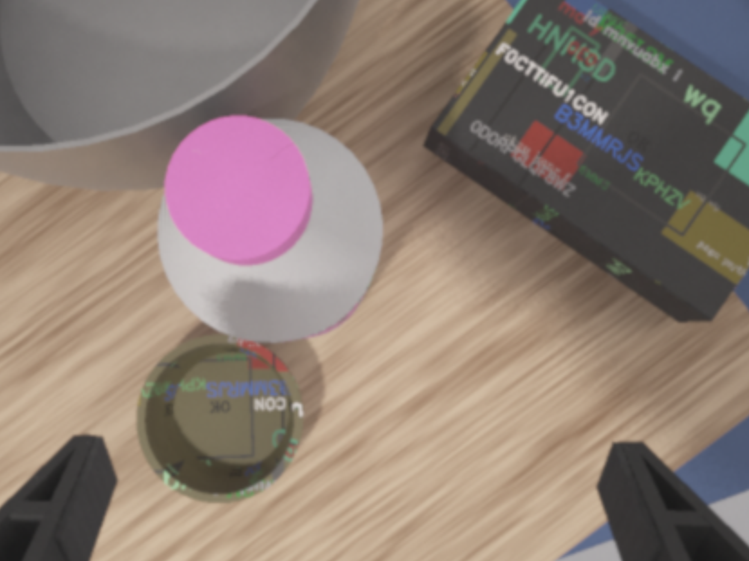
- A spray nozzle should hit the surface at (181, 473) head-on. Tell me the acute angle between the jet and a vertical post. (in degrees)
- Approx. 82°.
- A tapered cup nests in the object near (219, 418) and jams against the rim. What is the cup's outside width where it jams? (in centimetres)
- Approx. 6.5 centimeters.
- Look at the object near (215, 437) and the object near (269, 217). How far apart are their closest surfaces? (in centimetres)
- Approx. 0.6 centimeters.
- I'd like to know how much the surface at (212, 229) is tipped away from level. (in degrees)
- Approx. 0°.
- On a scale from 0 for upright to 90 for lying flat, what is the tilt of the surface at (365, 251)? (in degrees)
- Approx. 29°.
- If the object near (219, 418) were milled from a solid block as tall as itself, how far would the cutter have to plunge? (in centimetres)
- Approx. 2.9 centimeters.
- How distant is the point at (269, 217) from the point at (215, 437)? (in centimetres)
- Approx. 20.1 centimeters.
